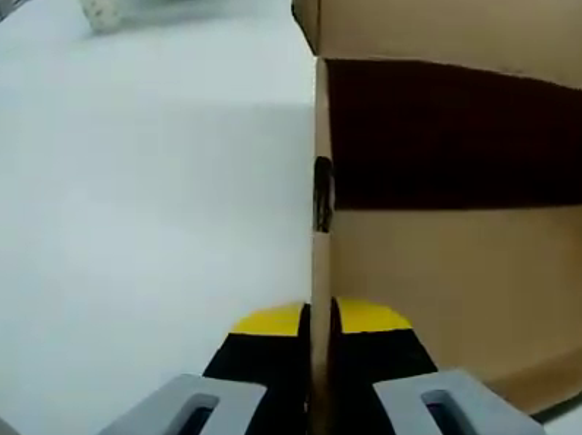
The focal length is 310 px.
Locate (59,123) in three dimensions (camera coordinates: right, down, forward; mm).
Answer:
(-260, -90, 261)

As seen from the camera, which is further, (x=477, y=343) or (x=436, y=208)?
(x=436, y=208)

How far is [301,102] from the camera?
0.253 metres

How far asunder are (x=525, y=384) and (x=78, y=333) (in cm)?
27.1

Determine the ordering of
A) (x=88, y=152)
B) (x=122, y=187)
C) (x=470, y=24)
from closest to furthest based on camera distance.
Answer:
(x=470, y=24)
(x=122, y=187)
(x=88, y=152)

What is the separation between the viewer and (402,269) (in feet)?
0.561

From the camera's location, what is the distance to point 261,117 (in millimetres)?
246

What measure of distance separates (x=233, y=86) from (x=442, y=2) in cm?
20.1

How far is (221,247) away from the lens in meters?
0.189

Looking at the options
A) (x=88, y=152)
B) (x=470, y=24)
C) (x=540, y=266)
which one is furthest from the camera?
(x=88, y=152)

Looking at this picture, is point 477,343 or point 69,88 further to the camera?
point 69,88

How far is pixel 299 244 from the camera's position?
188mm

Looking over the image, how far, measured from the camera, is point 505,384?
0.124 m

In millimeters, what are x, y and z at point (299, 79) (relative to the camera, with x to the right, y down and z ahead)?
(7, -129, 271)

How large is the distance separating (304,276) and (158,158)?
14.7cm

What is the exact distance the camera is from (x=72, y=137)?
0.811ft

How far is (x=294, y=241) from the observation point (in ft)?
0.621

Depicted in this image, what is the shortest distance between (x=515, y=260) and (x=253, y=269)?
0.166 meters

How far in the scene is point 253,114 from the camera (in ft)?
0.811

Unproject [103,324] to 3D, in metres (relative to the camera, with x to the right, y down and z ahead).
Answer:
(-0.118, 0.072, 0.162)

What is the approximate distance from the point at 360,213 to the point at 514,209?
11.5cm

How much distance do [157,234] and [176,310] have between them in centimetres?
5.4

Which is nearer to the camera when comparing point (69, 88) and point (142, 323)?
point (142, 323)
